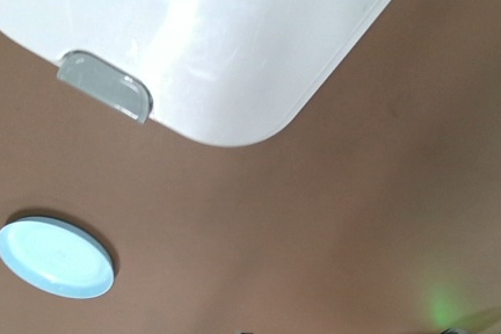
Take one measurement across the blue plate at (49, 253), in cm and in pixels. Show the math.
True size ≈ 18.6 cm
Edge pixels: (1, 229), (111, 284)
Size in the image = sqrt((111 - 1)^2 + (284 - 229)^2) = 123 px
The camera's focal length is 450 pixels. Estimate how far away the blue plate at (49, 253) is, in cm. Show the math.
Depth = focal length * true size / size in the image = 450 * 18.6 / 123 = 68.0 cm
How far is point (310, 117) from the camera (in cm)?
48.2
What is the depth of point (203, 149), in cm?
53.1
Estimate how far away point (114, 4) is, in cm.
26.8
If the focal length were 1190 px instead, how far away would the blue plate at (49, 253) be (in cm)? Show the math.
Depth = focal length * true size / size in the image = 1190 * 18.6 / 123 = 180.0 cm
